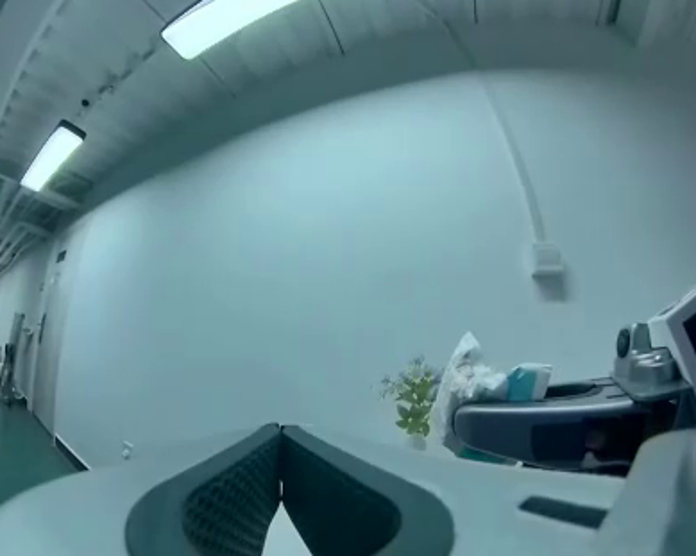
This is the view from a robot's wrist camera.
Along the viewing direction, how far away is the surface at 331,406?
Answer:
79.2 cm
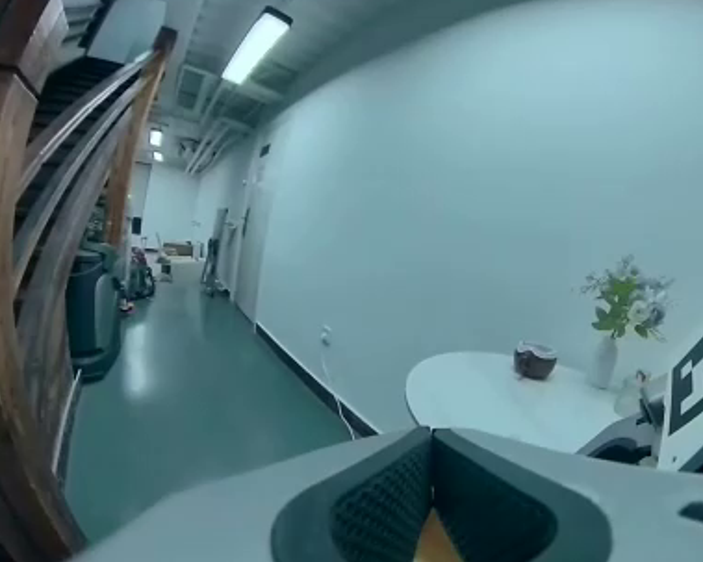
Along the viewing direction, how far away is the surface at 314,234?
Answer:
185.3 cm
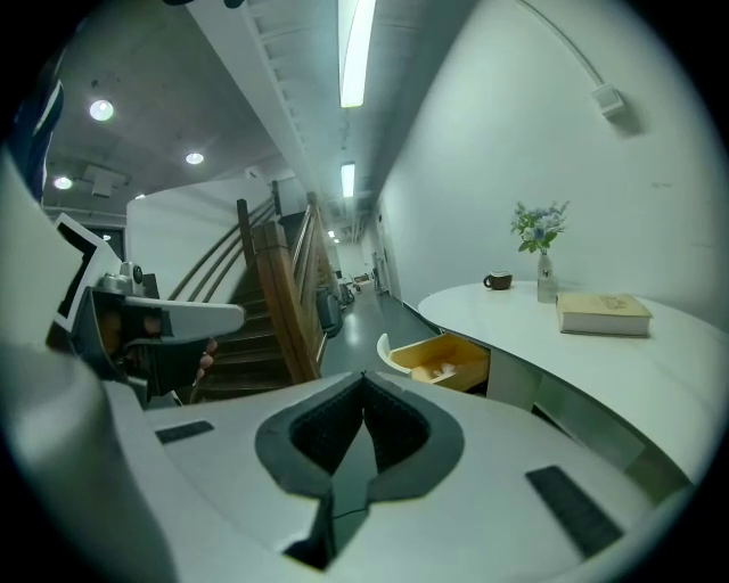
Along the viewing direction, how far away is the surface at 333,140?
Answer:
178.2 cm
